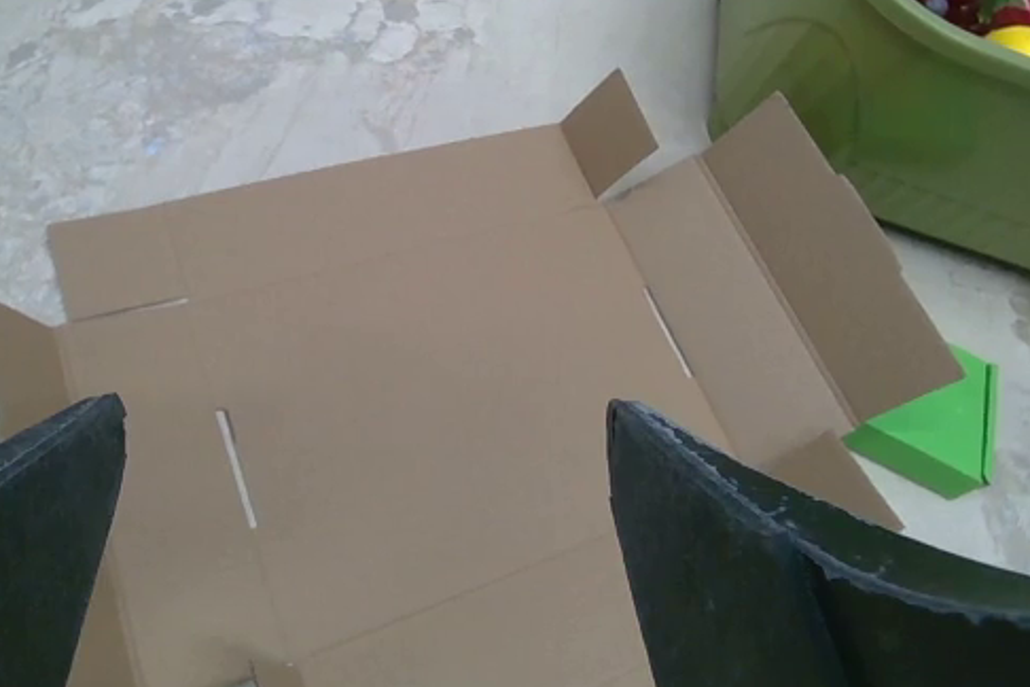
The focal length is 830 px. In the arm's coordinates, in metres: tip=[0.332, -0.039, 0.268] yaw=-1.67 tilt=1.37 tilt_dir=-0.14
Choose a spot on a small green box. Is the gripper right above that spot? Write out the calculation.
Small green box: pixel (937, 442)
Going straight down, the gripper lands at: (273, 615)
Gap right in the image ≈ 0.356 m
Gap up in the image ≈ 0.094 m
Image right, in the arm's axes = (cos(yaw), sin(yaw)) = (cos(-1.67), sin(-1.67)) = (-0.099, -0.995)
Image up, in the arm's axes = (-sin(yaw), cos(yaw)) = (0.995, -0.099)
Move = gap right × image right + gap up × image up = 0.356 × (-0.099, -0.995) + 0.094 × (0.995, -0.099) = (0.058, -0.364) m
Goal = tip + move = (0.332, -0.039) + (0.058, -0.364) = (0.390, -0.403) m
Length of the move = √(0.058² + (-0.364)²) = 0.369 m
Lined up (within 0.02 m)? 0.369 ≥ 0.02, so no
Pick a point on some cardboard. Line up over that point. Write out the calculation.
Cardboard: pixel (367, 359)
Going straight down, the gripper lands at: (273, 615)
Gap right in the image ≈ 0.040 m
Gap up in the image ≈ 0.126 m
Image right, in the arm's axes = (cos(yaw), sin(yaw)) = (cos(-1.67), sin(-1.67)) = (-0.099, -0.995)
Image up, in the arm's axes = (-sin(yaw), cos(yaw)) = (0.995, -0.099)
Move = gap right × image right + gap up × image up = 0.040 × (-0.099, -0.995) + 0.126 × (0.995, -0.099) = (0.121, -0.052) m
Goal = tip + move = (0.332, -0.039) + (0.121, -0.052) = (0.453, -0.091) m
Length of the move = √(0.121² + (-0.052)²) = 0.132 m
Already lined up (within 0.02 m)? 0.132 ≥ 0.02, so no
